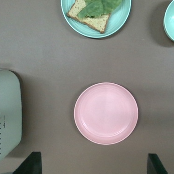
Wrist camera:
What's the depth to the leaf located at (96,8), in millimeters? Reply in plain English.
The leaf located at (96,8) appears at a camera distance of 496 millimeters.
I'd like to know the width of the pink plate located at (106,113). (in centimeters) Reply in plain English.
Measured across, the pink plate located at (106,113) comes to 20.2 centimeters.
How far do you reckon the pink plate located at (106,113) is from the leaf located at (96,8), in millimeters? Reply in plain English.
The 3D distance between the pink plate located at (106,113) and the leaf located at (96,8) comes to 313 millimeters.
